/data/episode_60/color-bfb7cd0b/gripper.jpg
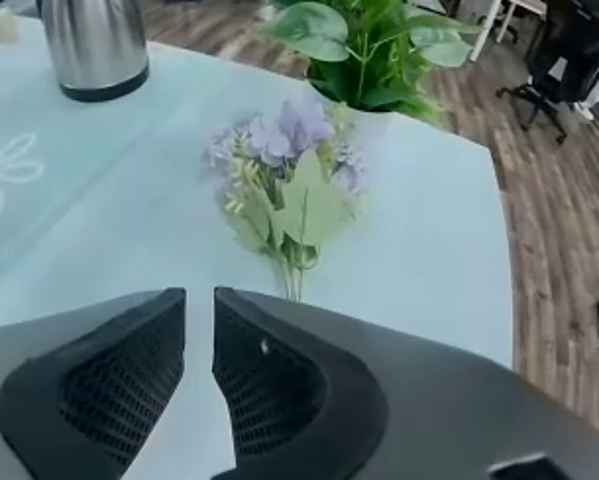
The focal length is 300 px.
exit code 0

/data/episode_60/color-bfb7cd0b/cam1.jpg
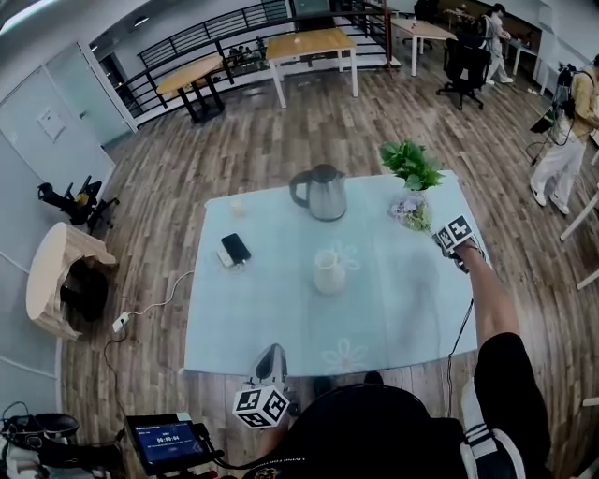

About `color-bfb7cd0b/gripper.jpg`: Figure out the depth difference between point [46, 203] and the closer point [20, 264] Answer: Roughly 1.3 inches farther from the camera.
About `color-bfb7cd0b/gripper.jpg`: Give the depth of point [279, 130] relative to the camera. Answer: Point [279, 130] sits about 9.6 inches away.
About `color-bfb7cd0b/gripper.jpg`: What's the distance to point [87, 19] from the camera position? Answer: Looks like 8.7 inches.
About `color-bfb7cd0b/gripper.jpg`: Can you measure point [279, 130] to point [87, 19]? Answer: Close to 10.9 inches.
